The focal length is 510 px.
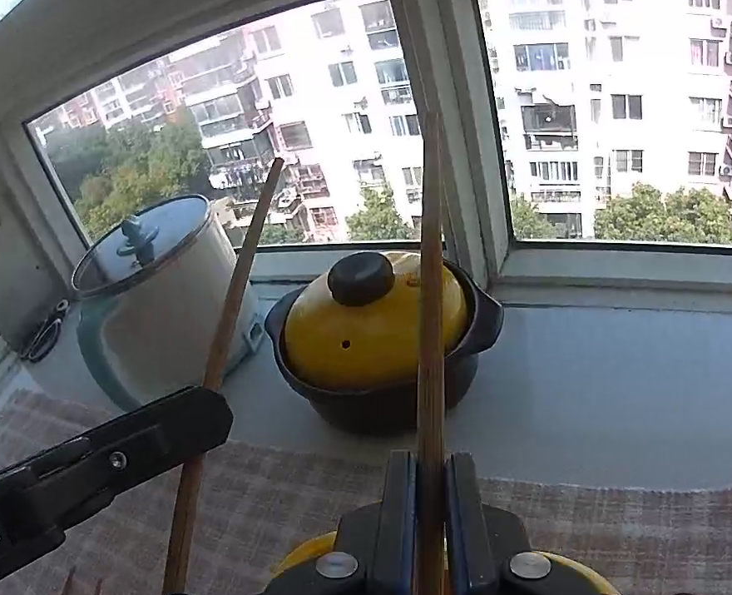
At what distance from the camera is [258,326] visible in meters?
0.543

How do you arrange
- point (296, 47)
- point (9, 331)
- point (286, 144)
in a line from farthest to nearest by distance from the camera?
point (9, 331), point (286, 144), point (296, 47)

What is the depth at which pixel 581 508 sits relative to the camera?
0.985ft

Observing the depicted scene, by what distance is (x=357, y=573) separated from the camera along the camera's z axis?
0.075 m

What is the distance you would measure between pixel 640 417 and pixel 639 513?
86mm

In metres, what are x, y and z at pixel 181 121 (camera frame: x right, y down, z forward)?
(-0.226, -0.213, 0.569)

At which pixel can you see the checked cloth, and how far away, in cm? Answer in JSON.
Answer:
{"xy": [667, 536], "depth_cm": 26.2}

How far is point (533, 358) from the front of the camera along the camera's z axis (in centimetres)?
42.5

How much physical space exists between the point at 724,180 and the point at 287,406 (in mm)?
462

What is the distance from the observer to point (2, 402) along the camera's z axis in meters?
0.622

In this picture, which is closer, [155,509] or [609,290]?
[155,509]

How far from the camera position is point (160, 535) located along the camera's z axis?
1.238 feet

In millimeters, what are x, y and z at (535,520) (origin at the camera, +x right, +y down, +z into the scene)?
(111, 148, 305)

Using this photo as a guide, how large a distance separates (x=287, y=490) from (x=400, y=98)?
0.361m

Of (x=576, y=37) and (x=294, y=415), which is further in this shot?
(x=294, y=415)

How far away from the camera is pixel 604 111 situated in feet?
1.296

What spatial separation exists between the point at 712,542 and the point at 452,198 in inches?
13.77

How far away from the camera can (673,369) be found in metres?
0.369
